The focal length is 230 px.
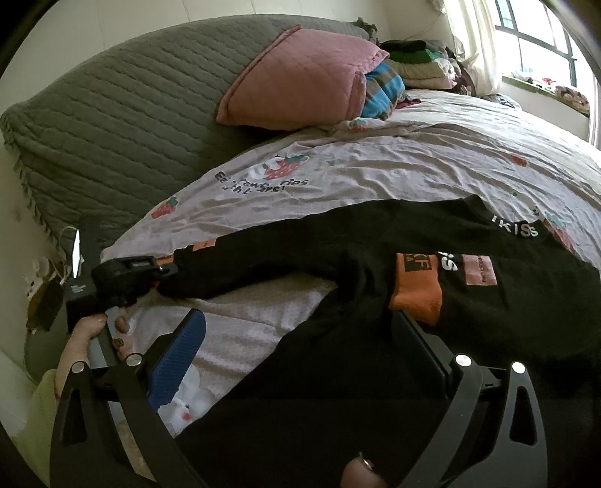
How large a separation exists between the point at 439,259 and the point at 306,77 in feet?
1.97

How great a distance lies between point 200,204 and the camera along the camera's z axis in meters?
0.46

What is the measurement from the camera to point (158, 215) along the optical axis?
47.1 centimetres

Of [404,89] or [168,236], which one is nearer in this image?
[168,236]

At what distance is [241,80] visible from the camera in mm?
614

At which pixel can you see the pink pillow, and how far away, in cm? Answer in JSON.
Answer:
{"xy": [300, 79], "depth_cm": 53.4}

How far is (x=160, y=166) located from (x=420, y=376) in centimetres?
70.7

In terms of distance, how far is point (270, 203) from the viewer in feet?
1.33

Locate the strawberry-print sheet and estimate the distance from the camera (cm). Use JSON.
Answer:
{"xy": [375, 169], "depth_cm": 40.6}

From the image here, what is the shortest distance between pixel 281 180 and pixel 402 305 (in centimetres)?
35.5

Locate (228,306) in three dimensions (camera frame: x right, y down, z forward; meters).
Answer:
(-0.079, 0.067, 0.247)

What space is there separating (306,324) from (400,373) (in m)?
0.10

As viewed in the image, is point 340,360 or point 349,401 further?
point 340,360

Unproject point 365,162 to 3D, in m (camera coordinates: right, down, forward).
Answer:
(0.136, -0.171, 0.433)

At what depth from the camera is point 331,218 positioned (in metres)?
0.33

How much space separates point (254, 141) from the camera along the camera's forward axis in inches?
28.32

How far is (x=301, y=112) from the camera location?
576 millimetres

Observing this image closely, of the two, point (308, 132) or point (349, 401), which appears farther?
point (308, 132)

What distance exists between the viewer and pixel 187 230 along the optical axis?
1.328ft
